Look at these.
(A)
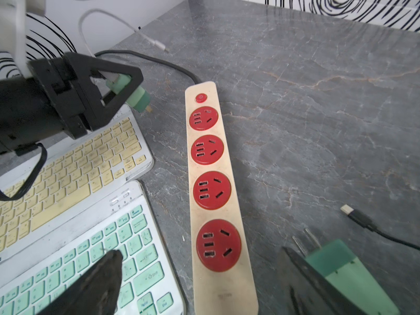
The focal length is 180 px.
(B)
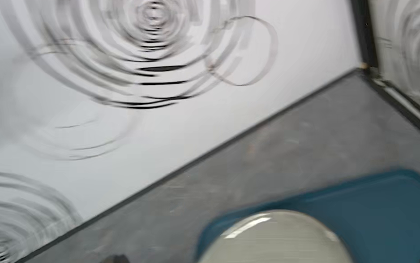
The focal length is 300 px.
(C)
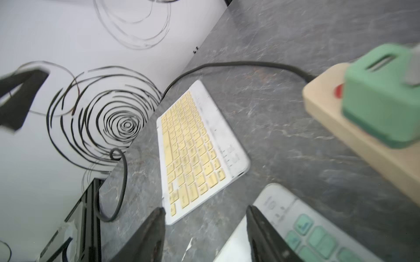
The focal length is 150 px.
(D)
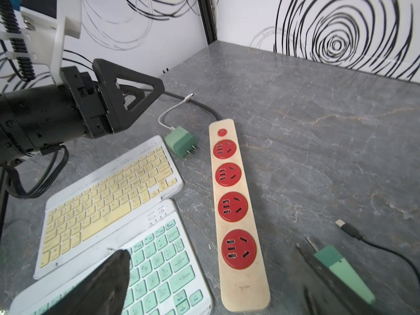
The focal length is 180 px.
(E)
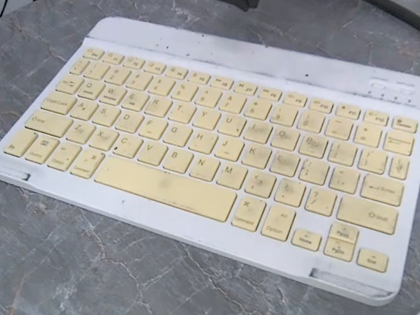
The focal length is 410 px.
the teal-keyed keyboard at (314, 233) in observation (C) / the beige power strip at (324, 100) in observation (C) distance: 0.108 metres
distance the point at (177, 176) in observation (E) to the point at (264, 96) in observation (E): 0.077 metres
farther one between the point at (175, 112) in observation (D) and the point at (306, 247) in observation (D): the point at (175, 112) in observation (D)
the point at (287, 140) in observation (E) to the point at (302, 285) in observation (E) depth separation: 0.055 metres
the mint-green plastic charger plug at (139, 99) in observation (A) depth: 0.240 metres
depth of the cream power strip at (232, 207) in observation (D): 0.213 metres
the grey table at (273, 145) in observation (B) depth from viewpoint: 0.501 metres
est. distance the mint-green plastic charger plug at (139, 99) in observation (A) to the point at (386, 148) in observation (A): 0.291 metres
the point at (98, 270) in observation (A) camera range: 0.073 metres
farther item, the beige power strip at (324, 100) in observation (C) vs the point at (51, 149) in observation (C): the point at (51, 149) in observation (C)
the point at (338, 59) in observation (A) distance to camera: 0.269 metres
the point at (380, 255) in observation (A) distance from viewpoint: 0.149 metres
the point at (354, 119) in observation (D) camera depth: 0.281 metres
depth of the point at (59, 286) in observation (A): 0.173 metres
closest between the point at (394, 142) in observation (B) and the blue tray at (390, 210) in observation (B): the blue tray at (390, 210) in observation (B)
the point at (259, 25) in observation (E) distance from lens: 0.323 metres
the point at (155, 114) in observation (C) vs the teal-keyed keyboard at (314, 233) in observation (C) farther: the point at (155, 114) in observation (C)
